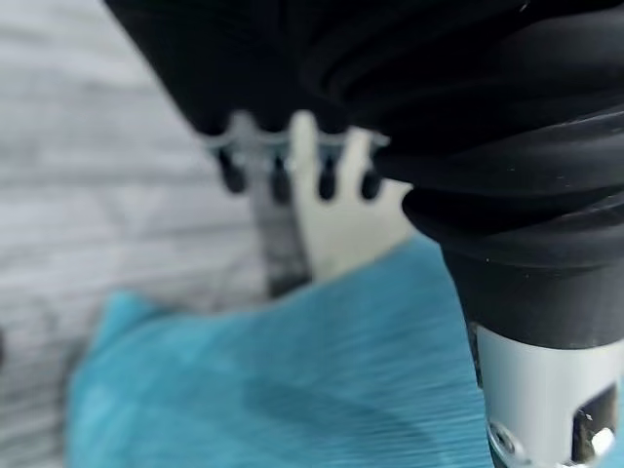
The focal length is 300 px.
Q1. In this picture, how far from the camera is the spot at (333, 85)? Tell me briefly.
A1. The spot at (333, 85) sits 0.062 m from the camera.

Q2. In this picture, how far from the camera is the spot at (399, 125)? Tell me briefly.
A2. The spot at (399, 125) sits 0.061 m from the camera.

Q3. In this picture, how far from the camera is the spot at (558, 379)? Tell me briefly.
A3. The spot at (558, 379) sits 0.080 m from the camera.

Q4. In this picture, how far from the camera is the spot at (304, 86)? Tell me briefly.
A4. The spot at (304, 86) sits 0.068 m from the camera.

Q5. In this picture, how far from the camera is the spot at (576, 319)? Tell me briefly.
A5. The spot at (576, 319) sits 0.071 m from the camera.

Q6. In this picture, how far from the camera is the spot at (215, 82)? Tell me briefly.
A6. The spot at (215, 82) sits 0.076 m from the camera.

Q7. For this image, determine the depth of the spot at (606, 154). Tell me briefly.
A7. The camera is separated from the spot at (606, 154) by 0.048 m.

